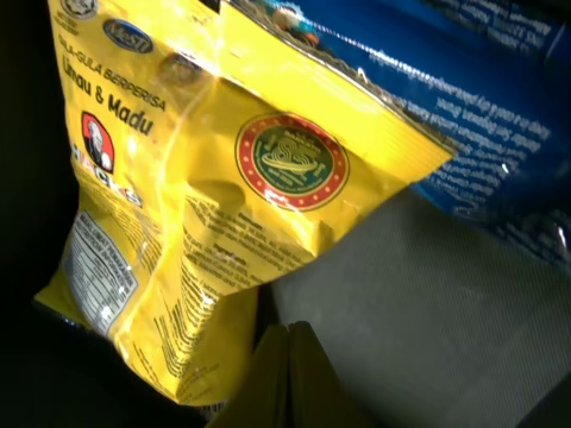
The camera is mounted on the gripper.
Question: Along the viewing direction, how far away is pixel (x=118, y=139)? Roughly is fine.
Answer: About 11 cm.

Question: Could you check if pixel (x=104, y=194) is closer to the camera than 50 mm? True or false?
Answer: False

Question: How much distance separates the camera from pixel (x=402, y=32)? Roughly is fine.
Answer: Approximately 8 cm.

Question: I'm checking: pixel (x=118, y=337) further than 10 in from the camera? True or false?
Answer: False

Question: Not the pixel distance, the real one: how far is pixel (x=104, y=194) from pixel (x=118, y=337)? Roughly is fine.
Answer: Roughly 5 cm in a straight line.

